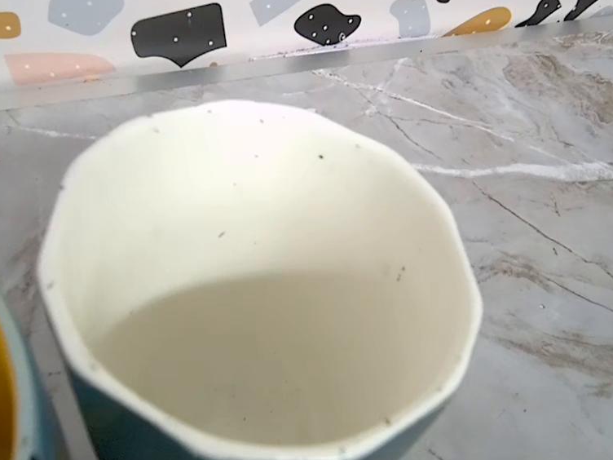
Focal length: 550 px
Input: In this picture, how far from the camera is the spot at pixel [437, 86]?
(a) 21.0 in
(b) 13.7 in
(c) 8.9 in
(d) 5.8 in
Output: b
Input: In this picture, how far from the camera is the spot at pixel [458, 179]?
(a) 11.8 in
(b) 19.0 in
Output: a
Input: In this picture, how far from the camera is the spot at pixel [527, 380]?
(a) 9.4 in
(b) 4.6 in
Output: a
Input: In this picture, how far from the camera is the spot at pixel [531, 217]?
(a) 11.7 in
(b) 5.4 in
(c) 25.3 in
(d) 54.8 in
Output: a
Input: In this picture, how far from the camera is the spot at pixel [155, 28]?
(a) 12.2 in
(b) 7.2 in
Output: a
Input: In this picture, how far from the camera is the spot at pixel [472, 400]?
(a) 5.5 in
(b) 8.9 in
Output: b
